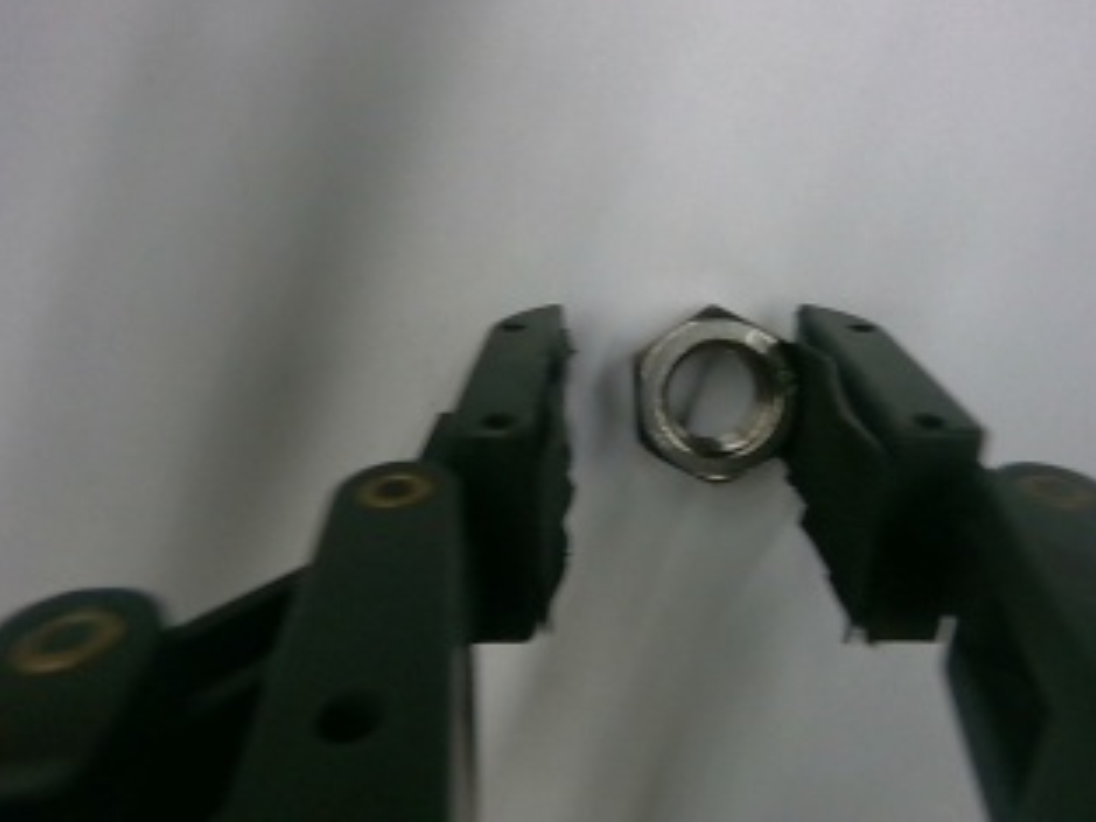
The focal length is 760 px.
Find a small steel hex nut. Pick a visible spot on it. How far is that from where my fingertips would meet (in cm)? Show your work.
Where the fingertips would meet: pixel (694, 416), depth ≈ 11.2 cm
Small steel hex nut: pixel (716, 459), depth ≈ 9.5 cm
Ahead = object depth - fingertip depth = 9.5 - 11.2 = -1.7 cm
Right of the fingertips ≈ 0.1 cm
Down from the fingertips ≈ 0.5 cm
Total distance = √(ahead² + right² + down²) = √((-1.7)² + 0.1² + 0.5²) = 1.8 cm
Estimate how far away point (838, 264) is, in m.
0.111
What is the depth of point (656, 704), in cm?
11.8
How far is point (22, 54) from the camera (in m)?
0.105
